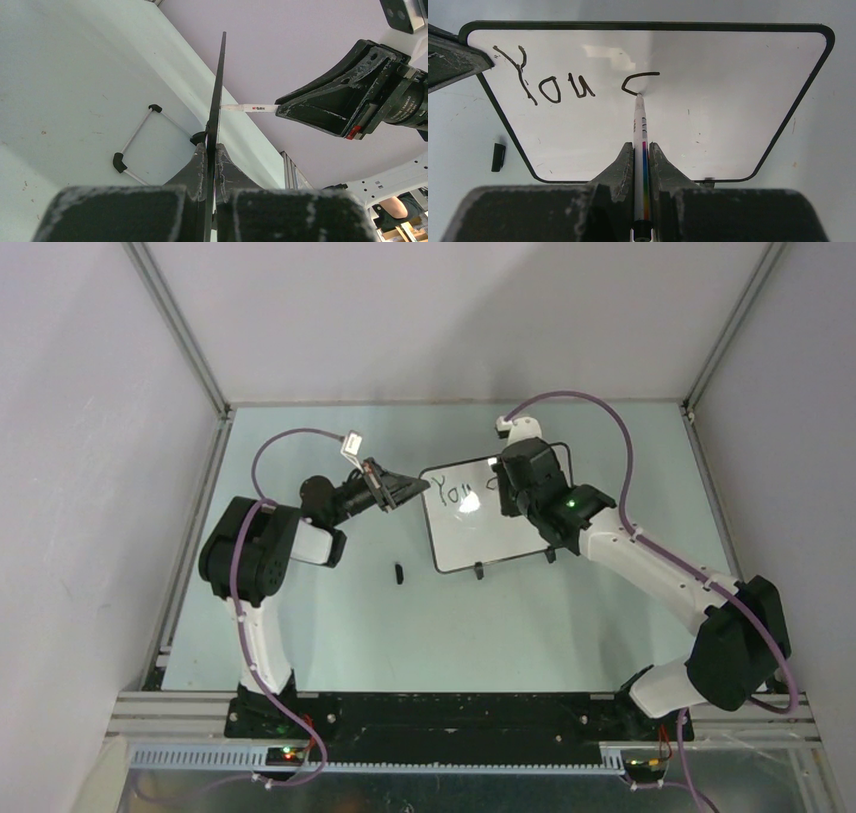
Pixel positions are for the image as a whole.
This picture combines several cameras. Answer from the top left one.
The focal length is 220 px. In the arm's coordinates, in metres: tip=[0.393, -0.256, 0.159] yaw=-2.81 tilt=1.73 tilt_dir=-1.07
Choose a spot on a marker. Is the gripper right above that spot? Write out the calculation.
Marker: pixel (250, 108)
Going straight down, the gripper lands at: (101, 230)
Gap right in the picture ≈ 0.064 m
Gap up in the picture ≈ 0.121 m
Picture right, in the arm's axes = (cos(yaw), sin(yaw)) = (cos(-2.81), sin(-2.81)) = (-0.946, -0.326)
Picture up, in the arm's axes = (-sin(yaw), cos(yaw)) = (0.326, -0.946)
Move = gap right × picture right + gap up × picture up = 0.064 × (-0.946, -0.326) + 0.121 × (0.326, -0.946) = (-0.021, -0.135) m
Target = tip + move = (0.393, -0.256) + (-0.021, -0.135) = (0.372, -0.391) m
Distance to move = √((-0.021)² + (-0.135)²) = 0.137 m
Lined up (within 0.02 m)? 0.137 ≥ 0.02, so no
